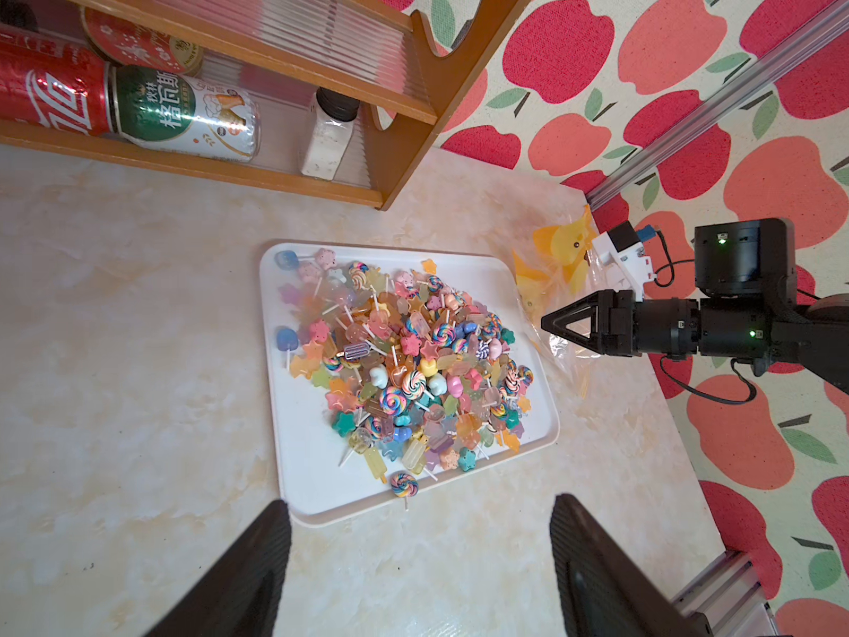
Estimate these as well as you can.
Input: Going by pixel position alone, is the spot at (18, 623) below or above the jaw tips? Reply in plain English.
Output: In the picture, the spot at (18, 623) is below the jaw tips.
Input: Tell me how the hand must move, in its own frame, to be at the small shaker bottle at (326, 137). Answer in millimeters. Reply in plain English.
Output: The gripper should go 96 millimeters left, 72 millimeters up and 358 millimeters forward.
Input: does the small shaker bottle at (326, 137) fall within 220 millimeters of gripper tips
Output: nope
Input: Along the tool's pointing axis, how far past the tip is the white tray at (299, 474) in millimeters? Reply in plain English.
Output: 167 millimeters along the approach axis.
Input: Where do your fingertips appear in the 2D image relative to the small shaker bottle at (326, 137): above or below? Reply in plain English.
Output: In the 2D image, the fingertips are below the small shaker bottle at (326, 137).
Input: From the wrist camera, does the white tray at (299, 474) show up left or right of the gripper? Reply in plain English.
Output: Left.
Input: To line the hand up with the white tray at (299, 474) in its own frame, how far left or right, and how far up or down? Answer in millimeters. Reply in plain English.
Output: The in-plane displacement from the gripper axis to the white tray at (299, 474) amounts to 107 millimeters left and 184 millimeters down.
